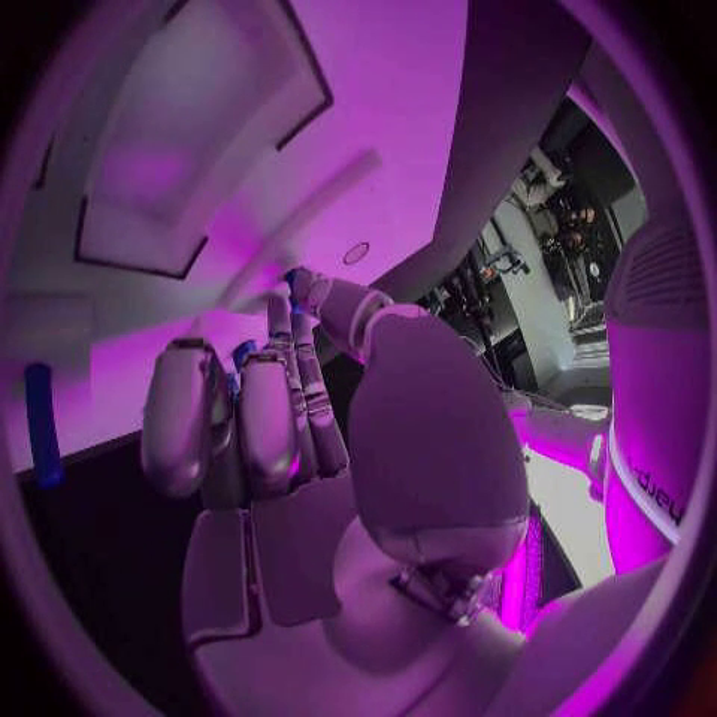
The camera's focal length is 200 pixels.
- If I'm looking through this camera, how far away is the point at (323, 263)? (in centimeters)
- approximately 13.4 cm
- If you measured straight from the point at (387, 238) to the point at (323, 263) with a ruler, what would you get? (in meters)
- approximately 0.062 m
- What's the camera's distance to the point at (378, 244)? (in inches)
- approximately 6.3 in
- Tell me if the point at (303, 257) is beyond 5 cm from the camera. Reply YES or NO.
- YES
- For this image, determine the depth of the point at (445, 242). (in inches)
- approximately 10.5 in
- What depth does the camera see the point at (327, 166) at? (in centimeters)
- approximately 7.2 cm
